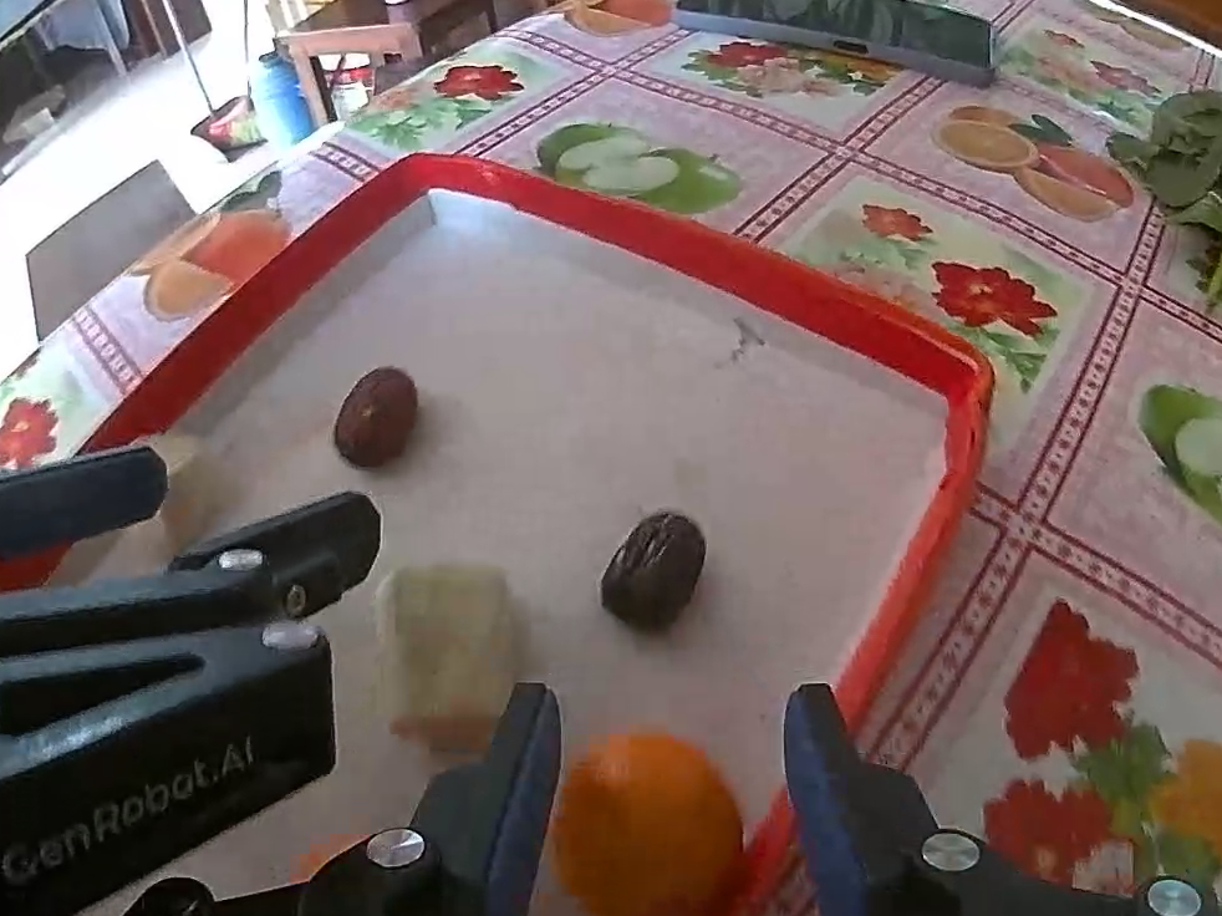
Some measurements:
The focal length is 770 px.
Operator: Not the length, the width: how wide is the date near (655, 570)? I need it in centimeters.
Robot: 1.9 cm
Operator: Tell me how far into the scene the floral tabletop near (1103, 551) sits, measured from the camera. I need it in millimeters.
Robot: 173 mm
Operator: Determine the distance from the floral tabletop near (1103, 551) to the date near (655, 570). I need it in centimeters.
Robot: 11.6 cm
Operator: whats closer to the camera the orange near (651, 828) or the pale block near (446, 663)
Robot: The orange
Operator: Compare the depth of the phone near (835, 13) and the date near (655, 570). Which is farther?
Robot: The phone
